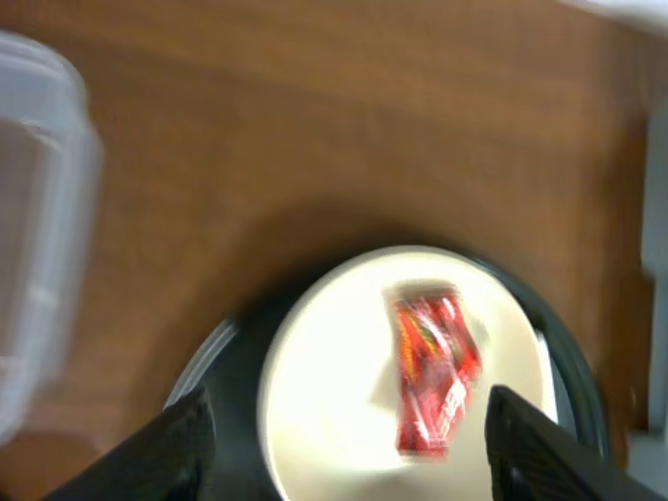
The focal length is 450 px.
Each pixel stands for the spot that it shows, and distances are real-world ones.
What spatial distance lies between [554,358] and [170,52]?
38.7cm

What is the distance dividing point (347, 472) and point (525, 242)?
0.782 feet

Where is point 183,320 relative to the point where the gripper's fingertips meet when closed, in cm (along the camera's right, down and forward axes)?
(-10.7, 1.4, 22.0)

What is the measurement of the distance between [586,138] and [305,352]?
0.33 metres

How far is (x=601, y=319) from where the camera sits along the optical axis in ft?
1.31

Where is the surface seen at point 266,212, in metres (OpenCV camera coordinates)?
(-0.049, -0.028, 0.335)

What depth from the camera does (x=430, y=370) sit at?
0.32m

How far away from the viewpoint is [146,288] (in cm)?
31.1

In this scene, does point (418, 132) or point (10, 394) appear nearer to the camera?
point (10, 394)

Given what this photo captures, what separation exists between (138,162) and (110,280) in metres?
0.08

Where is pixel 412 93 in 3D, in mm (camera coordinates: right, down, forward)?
(66, -130, 374)

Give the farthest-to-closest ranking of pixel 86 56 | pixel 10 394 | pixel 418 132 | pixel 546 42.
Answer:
pixel 546 42, pixel 418 132, pixel 86 56, pixel 10 394

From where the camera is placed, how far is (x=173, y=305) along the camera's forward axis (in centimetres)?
31.4

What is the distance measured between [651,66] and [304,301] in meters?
0.43

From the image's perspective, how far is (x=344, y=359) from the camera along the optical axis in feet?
1.07

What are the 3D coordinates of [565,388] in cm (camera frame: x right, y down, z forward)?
(19.8, 11.8, 37.5)

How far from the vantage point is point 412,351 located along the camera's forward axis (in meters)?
0.33

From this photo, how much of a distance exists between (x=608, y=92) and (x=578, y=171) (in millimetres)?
93

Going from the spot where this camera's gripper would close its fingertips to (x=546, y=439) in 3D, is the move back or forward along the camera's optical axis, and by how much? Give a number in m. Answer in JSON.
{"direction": "back", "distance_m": 0.028}

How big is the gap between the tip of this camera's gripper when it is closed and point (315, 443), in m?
0.24

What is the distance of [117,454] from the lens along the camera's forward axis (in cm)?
6.8

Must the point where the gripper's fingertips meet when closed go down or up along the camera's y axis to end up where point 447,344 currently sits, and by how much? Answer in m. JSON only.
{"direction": "down", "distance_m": 0.034}

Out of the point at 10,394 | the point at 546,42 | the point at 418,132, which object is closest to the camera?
the point at 10,394

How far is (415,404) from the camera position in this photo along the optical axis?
12.61 inches

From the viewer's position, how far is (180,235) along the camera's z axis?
0.32m

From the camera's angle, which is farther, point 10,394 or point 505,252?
point 505,252
